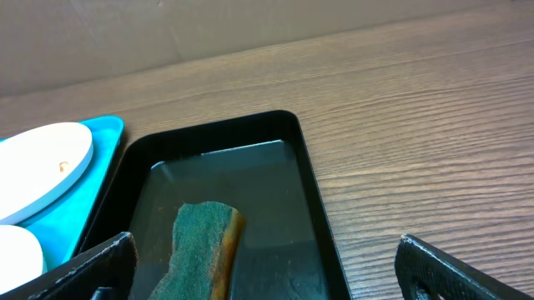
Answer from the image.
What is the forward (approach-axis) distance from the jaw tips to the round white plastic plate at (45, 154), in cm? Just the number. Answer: 26.1
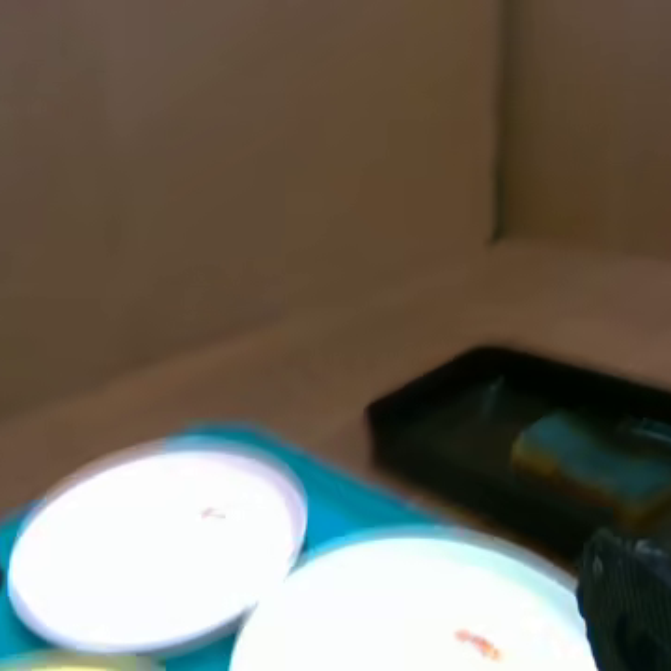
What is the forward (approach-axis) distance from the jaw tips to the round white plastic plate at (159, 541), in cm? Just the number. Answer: 23.0
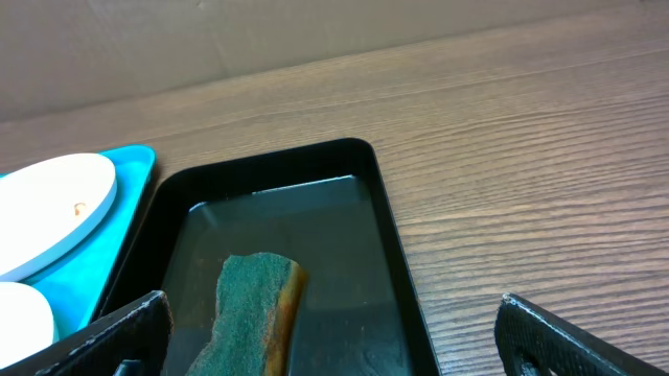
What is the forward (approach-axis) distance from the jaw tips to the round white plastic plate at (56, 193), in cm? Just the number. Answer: 26.1
